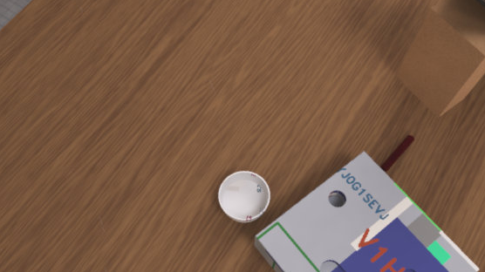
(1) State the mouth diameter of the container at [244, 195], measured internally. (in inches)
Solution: 1.5in
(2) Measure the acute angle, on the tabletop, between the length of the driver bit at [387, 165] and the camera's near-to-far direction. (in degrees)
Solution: 43°
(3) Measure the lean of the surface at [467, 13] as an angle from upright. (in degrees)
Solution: 90°
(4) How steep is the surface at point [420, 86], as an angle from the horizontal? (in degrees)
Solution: 90°
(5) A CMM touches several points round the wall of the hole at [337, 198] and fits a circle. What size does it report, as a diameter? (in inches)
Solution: 0.5in
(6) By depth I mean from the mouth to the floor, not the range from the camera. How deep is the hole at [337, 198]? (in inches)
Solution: 0.5in
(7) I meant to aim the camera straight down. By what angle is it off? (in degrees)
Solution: 26°
